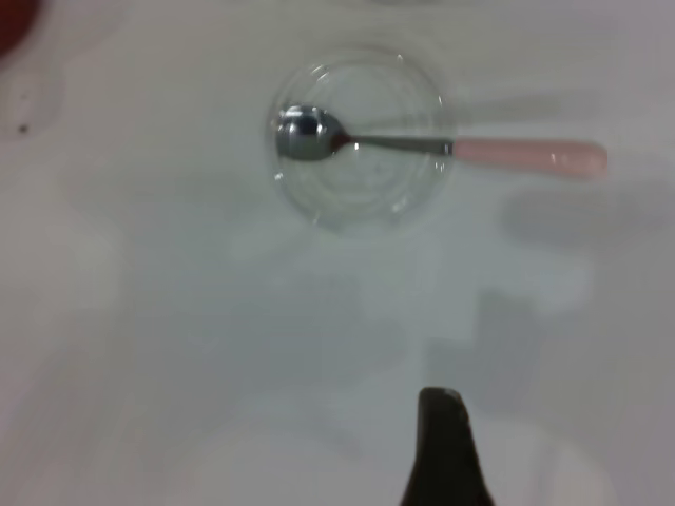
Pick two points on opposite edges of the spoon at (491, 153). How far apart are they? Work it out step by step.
True size ≈ 15.0 cm
Edges: (278, 130), (607, 166)
Apparent size = √((607 - 278)² + (166 - 130)²) = 331 px
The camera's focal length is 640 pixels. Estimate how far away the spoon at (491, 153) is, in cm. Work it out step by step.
Depth = focal length · true size / apparent size = 640 · 15.0 / 331 = 29.0 cm
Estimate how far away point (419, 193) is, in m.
0.303
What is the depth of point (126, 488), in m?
0.334
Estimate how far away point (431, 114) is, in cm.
30.2
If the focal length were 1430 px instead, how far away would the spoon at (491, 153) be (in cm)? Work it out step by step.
Depth = focal length · true size / apparent size = 1430 · 15.0 / 331 = 64.8 cm
